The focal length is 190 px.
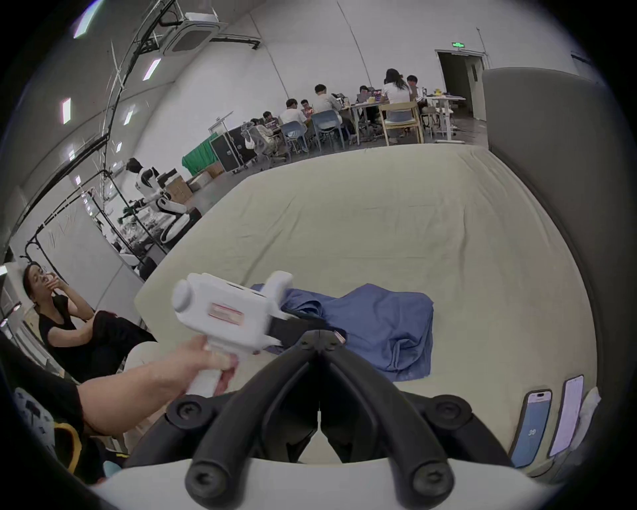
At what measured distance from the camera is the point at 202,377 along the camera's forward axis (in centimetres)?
16.8

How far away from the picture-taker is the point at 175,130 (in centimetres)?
611.9

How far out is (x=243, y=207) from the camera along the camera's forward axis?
1.026m

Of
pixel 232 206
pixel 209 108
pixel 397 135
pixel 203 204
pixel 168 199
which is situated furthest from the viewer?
pixel 209 108

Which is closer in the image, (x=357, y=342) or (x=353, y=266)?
(x=357, y=342)

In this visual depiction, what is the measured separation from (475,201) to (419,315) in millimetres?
482

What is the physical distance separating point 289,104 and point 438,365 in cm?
420.6

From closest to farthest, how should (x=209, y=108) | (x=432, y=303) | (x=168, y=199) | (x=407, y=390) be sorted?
(x=407, y=390)
(x=432, y=303)
(x=168, y=199)
(x=209, y=108)

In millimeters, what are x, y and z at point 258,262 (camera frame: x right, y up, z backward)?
(-195, -24, -595)

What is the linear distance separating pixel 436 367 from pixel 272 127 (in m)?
4.872

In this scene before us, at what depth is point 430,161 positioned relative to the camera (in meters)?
0.746

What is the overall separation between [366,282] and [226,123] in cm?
840.8

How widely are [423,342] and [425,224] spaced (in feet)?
1.140

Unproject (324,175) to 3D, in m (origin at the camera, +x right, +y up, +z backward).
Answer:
(0.034, 0.432, -0.963)

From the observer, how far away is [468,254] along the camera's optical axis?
1.187 feet

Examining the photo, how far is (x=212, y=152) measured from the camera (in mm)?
6649

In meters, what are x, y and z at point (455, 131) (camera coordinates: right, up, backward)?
(2.794, 2.518, -2.613)

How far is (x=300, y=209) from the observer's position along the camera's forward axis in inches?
29.80

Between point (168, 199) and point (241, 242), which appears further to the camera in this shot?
point (168, 199)

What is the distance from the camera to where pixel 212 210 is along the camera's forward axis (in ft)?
4.270

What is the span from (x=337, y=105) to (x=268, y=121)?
239.1 centimetres

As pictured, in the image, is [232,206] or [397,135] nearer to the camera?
[232,206]

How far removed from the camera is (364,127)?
3.451 meters
